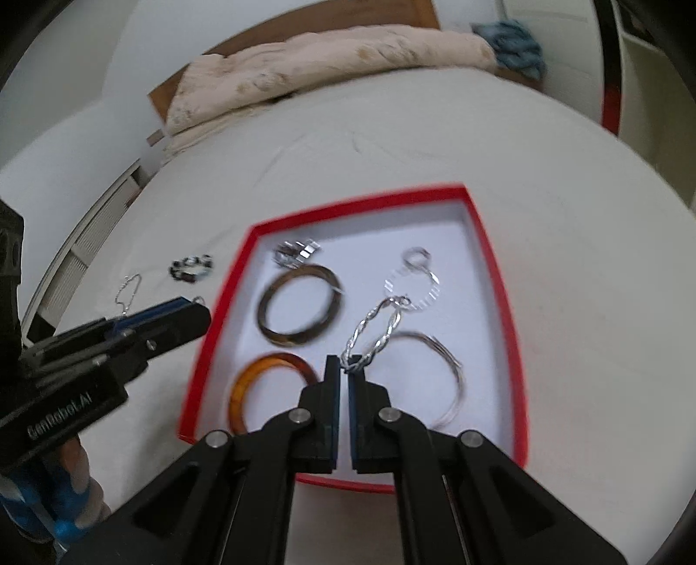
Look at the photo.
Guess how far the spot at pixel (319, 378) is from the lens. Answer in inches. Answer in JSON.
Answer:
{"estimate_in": 6.6}
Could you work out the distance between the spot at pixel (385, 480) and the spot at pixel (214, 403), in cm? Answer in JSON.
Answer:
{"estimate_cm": 13.6}
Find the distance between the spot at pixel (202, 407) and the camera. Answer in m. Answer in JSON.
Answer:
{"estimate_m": 0.166}
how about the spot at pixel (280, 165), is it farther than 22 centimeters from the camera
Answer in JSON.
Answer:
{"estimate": true}
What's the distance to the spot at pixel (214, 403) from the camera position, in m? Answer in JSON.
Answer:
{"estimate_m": 0.176}
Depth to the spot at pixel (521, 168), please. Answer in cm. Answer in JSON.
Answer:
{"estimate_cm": 24.3}
